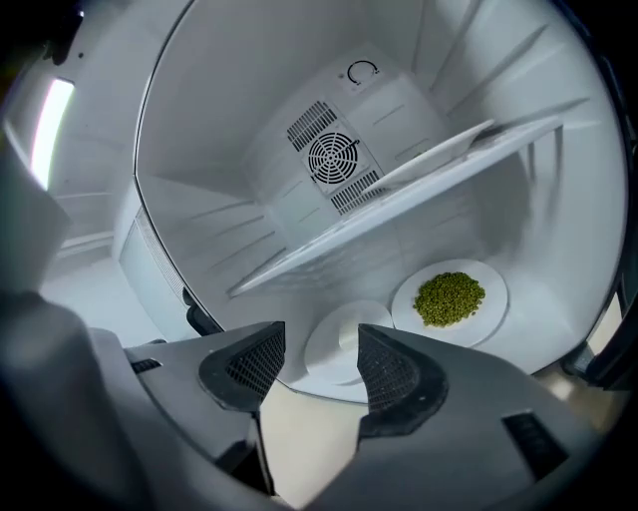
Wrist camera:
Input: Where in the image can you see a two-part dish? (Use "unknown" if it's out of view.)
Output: unknown
Input: Estimate the distance that separates the shelf near (329, 241) and the spot at (303, 170). Answer in m. (Use "unknown" if it's out of view.)
Output: 0.207 metres
Input: Quick one: depth of the spot at (199, 266) (m)?
Output: 0.173 metres
Input: Point to a small white dish, then give the depth in m. (Use "unknown" if it's out of view.)
Output: (329, 350), 0.215 metres
